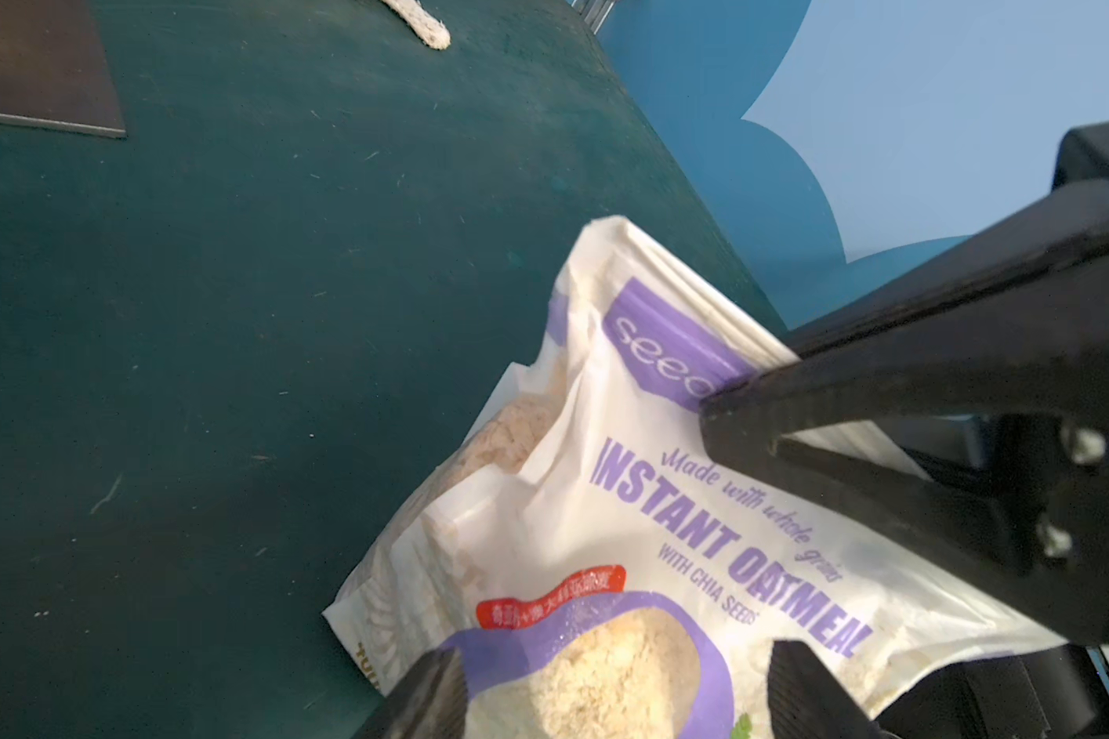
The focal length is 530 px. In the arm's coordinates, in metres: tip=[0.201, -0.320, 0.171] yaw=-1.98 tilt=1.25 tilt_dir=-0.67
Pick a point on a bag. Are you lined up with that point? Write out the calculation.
Bag: at (610, 570)
Where the gripper would land if lowered vertically: (516, 683)
Offset right in the image ≈ 0.009 m
Offset up in the image ≈ 0.019 m
Image right, in the arm's axes = (cos(yaw), sin(yaw)) = (cos(-1.98), sin(-1.98)) = (-0.398, -0.917)
Image up, in the arm's axes = (-sin(yaw), cos(yaw)) = (0.917, -0.398)
Move = offset right × image right + offset up × image up = 0.009 × (-0.398, -0.917) + 0.019 × (0.917, -0.398) = (0.014, -0.016) m
Target = tip + move = (0.201, -0.320) + (0.014, -0.016) = (0.215, -0.336) m
Distance to move = √(0.014² + (-0.016)²) = 0.021 m
Lined up (within 0.02 m)? 0.021 ≥ 0.02, so no
